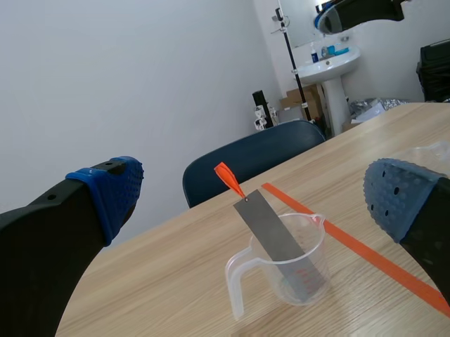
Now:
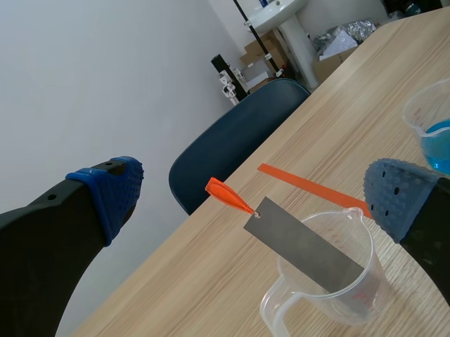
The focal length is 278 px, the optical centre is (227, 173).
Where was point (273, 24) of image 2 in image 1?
[317, 79]
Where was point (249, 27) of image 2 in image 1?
[295, 75]
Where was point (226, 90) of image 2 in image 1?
[257, 122]
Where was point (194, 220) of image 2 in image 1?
[193, 212]
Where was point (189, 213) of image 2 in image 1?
[190, 207]
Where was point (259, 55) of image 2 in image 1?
[297, 102]
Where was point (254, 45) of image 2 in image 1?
[295, 93]
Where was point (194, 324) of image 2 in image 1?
[167, 285]
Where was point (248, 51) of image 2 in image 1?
[288, 96]
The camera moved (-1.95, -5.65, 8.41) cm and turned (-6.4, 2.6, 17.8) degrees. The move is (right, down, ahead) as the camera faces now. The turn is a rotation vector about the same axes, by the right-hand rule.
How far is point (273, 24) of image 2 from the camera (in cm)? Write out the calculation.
Same point in image 1: (317, 79)
Lens distortion: small
Corrected for the turn = (317, 79) rotated by (6.4, -2.6, -17.8) degrees = (269, 22)
Parallax in x = 269 - 273 = -4 px, too small to triangulate
Depth by eye ~ 209.9 cm
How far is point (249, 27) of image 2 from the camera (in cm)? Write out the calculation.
Same point in image 1: (295, 75)
Lens distortion: small
Corrected for the turn = (295, 75) rotated by (6.4, -2.6, -17.8) degrees = (246, 25)
Parallax in x = 246 - 249 = -3 px, too small to triangulate
Depth by eye ~ 178.0 cm
